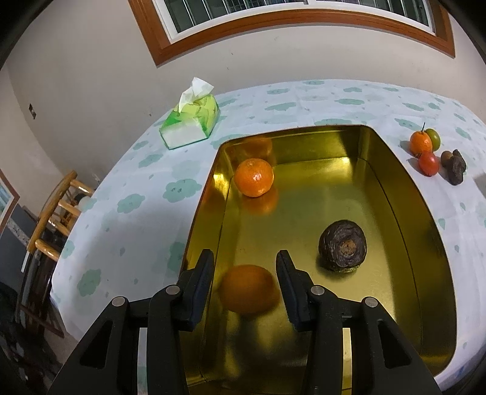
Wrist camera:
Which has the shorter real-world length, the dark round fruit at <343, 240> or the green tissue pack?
The dark round fruit.
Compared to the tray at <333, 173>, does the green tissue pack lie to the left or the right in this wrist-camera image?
Left.
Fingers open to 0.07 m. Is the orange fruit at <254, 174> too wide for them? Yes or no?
No.
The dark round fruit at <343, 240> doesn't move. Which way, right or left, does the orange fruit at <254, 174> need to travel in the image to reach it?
Right.
